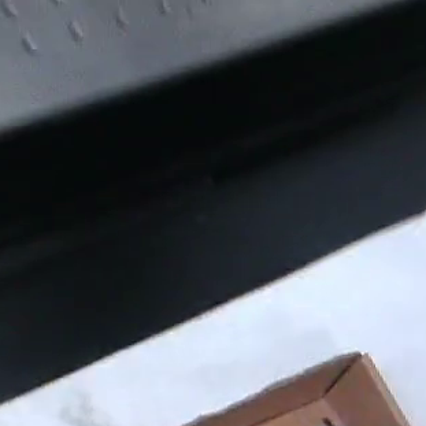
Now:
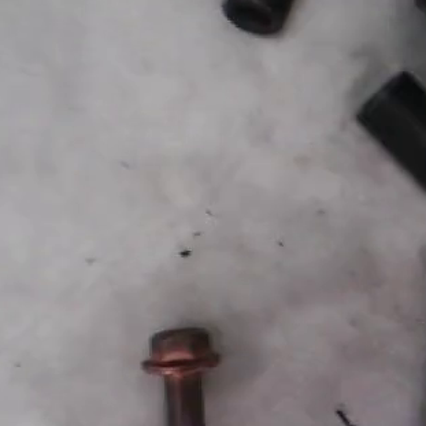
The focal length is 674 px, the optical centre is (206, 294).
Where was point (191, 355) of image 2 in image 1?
out of view
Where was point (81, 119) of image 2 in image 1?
out of view
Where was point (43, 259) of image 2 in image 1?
out of view
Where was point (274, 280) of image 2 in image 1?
out of view
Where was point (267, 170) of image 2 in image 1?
out of view
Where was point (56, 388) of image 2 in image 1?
out of view
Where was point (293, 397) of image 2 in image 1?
out of view
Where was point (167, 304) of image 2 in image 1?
out of view
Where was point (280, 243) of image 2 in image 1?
out of view
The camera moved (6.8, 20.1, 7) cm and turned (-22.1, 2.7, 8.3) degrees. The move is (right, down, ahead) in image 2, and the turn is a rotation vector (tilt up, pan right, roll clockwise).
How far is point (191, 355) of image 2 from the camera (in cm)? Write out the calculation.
Match in image 1: out of view, so can't triangulate
Estimated depth ≈ 17.5 cm
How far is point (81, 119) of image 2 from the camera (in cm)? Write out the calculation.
Match in image 1: out of view, so can't triangulate
Estimated depth ≈ 18.5 cm
